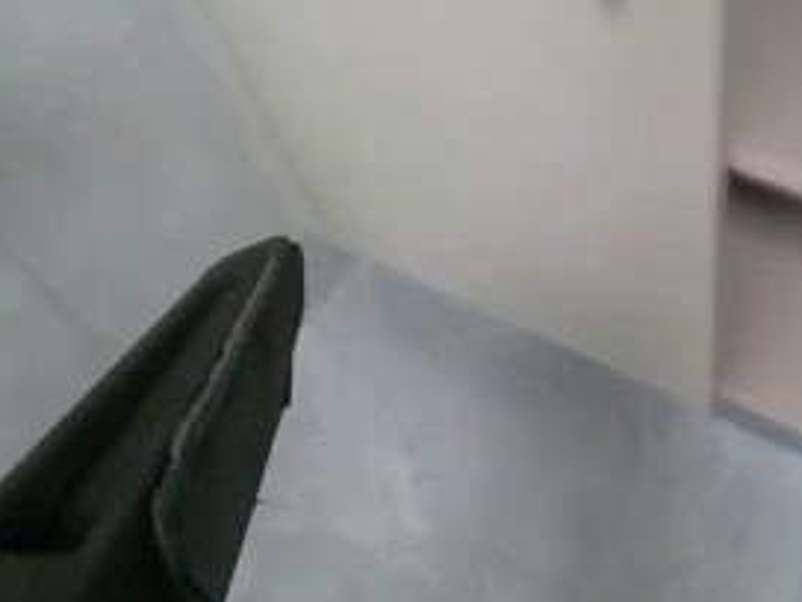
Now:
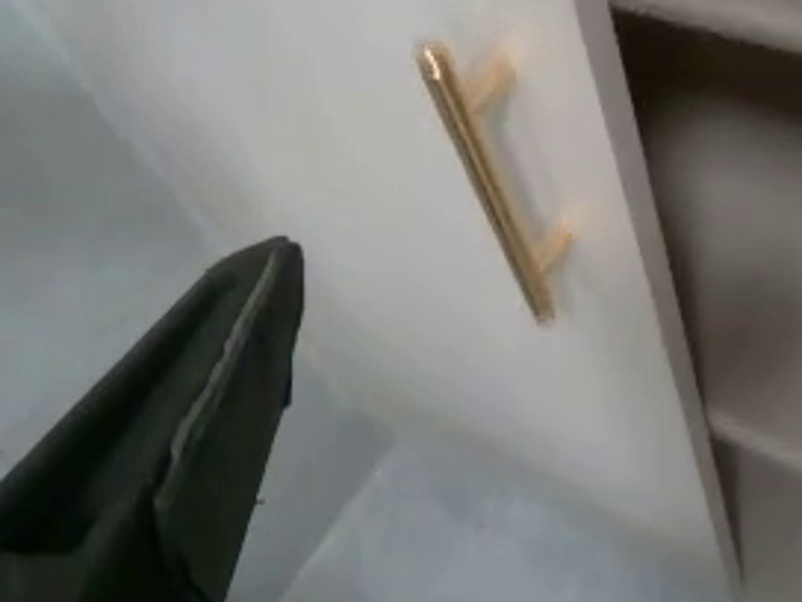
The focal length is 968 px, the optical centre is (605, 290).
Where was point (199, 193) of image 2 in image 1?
out of view
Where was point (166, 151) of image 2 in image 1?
out of view
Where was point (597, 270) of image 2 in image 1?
out of view
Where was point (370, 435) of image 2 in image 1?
[322, 266]
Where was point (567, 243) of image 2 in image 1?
out of view
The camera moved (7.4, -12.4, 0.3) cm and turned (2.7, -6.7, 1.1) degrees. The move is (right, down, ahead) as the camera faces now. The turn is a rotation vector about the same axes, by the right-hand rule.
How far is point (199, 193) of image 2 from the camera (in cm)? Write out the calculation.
Same point in image 1: out of view, so can't triangulate
Depth by eye ≈ 65.3 cm
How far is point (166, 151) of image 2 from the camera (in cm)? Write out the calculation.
Same point in image 1: out of view, so can't triangulate
Depth by eye ≈ 61.7 cm
